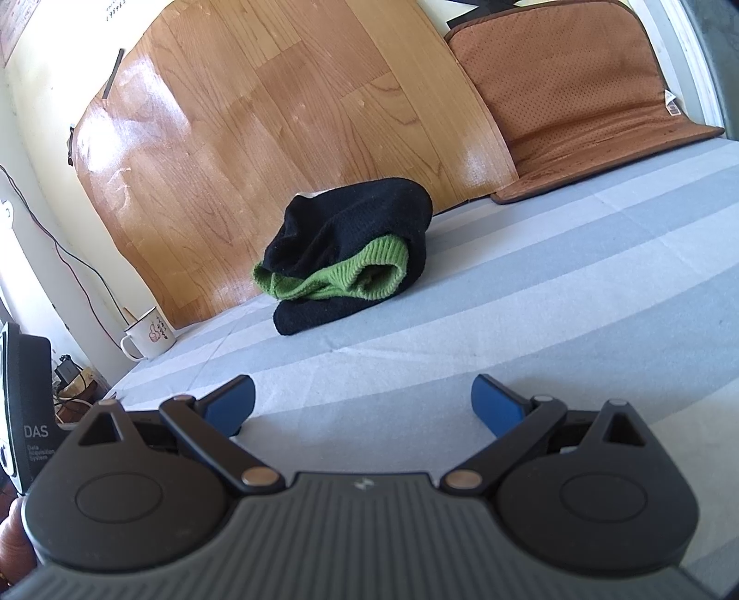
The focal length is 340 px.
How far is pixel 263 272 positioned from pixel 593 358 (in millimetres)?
286

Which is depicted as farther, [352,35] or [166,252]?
[166,252]

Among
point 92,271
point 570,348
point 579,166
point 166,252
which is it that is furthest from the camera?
point 92,271

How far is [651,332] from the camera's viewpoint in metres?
0.114

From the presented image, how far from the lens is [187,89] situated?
1.214 ft

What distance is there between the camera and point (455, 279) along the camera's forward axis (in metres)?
0.246

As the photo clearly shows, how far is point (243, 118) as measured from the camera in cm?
38.7

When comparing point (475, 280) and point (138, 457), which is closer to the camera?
point (138, 457)

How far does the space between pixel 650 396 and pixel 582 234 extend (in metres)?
0.147

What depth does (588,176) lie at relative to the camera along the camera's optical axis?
27.6 centimetres

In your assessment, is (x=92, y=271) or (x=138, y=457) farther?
(x=92, y=271)

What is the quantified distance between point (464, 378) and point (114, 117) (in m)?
0.652

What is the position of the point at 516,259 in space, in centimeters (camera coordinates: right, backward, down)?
(10.0, -22.5, -3.2)

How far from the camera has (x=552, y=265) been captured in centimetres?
19.6

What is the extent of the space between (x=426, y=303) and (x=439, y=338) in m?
0.047

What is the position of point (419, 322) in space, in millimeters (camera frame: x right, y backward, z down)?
(30, -222, 11)

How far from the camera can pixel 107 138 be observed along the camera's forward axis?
16.47 inches

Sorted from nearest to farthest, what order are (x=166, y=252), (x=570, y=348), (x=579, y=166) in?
(x=570, y=348)
(x=579, y=166)
(x=166, y=252)

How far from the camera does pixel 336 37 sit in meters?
0.322

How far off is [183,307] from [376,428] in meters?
0.530

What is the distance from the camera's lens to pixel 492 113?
13.06 inches

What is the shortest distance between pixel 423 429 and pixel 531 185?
0.279 metres

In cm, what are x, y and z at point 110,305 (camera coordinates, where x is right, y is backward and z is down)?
(-60.4, -62.4, -0.1)
